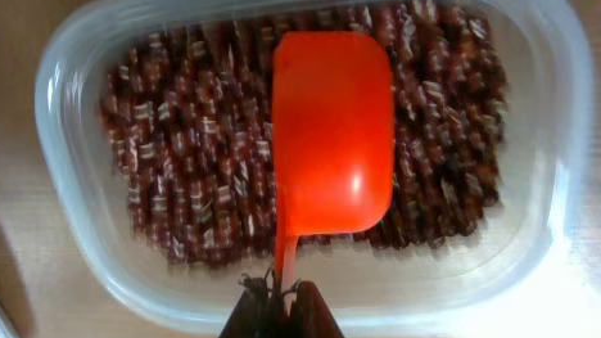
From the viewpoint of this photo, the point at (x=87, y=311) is 264 mm away.
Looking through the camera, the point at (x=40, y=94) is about 125 mm away.
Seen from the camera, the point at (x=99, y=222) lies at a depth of 147 mm.
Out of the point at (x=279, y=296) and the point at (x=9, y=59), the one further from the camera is the point at (x=9, y=59).
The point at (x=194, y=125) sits 147 mm from the camera.
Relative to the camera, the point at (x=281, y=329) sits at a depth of 77 mm.
